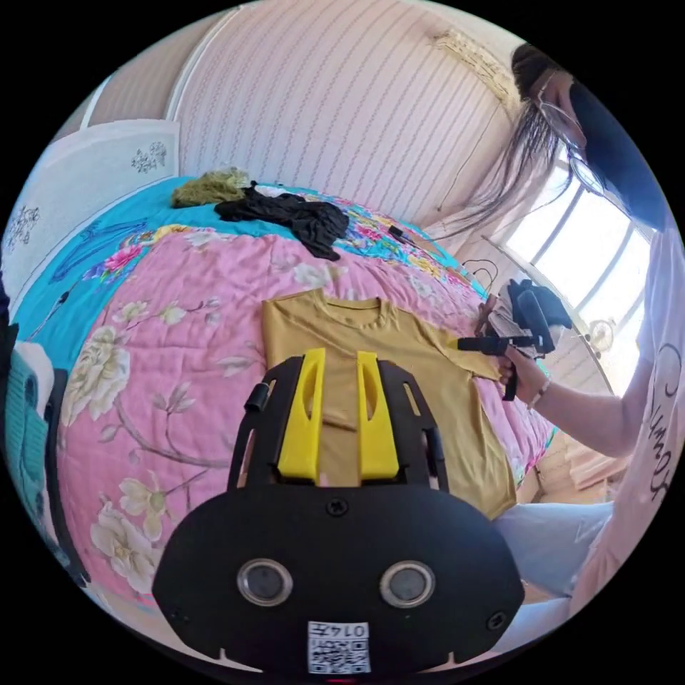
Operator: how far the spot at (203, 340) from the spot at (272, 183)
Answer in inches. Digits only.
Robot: 70.2
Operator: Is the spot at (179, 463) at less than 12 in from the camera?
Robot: Yes
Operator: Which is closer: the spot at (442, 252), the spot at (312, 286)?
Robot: spot at (312, 286)
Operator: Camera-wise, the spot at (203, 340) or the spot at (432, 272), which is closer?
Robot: spot at (203, 340)
